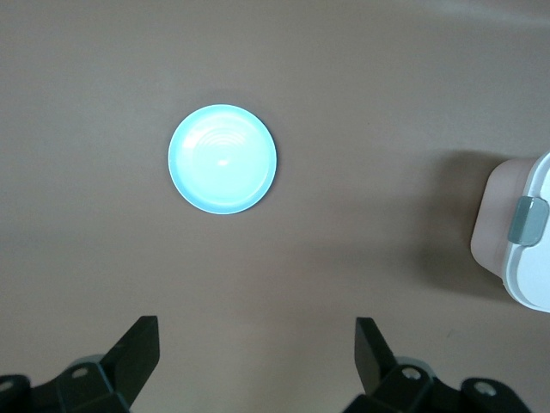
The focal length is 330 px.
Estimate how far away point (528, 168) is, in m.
0.468
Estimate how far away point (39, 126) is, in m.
0.579
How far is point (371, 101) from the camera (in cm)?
56.8
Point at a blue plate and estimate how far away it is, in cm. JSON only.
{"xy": [222, 154], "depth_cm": 57.4}
